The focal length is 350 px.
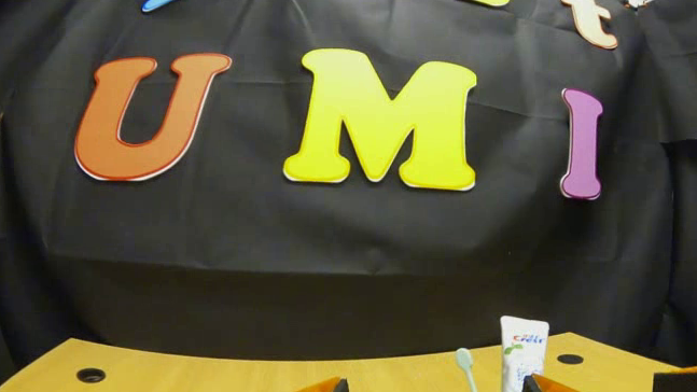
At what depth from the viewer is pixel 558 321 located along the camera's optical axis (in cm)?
60.1

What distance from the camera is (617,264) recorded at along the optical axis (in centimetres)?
62.8

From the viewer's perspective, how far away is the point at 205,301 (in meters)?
0.494

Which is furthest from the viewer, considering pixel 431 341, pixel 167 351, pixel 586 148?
pixel 586 148

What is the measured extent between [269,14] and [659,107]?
1.058 m

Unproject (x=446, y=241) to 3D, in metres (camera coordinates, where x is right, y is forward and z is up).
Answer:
(0.171, 0.583, -0.091)

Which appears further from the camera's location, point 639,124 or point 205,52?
point 639,124

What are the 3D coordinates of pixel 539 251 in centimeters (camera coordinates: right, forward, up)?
(38.8, 61.9, -12.4)

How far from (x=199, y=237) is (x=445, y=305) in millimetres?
444

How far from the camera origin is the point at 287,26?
604 mm

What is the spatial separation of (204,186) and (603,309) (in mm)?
894

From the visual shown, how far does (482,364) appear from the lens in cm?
48.1

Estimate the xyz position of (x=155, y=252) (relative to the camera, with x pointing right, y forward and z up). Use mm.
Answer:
(-316, 488, -85)

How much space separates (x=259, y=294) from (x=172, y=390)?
8.73 inches

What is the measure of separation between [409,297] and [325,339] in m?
0.167

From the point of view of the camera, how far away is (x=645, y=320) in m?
0.607

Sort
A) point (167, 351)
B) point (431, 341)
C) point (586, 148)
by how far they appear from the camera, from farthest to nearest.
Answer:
point (586, 148) > point (431, 341) > point (167, 351)

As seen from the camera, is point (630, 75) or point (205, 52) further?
point (630, 75)

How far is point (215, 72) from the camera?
56.0cm

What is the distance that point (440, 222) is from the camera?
58.8 cm

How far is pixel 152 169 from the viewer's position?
0.509 m

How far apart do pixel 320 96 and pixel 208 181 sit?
24.4 cm

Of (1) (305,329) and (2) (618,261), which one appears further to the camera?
(2) (618,261)
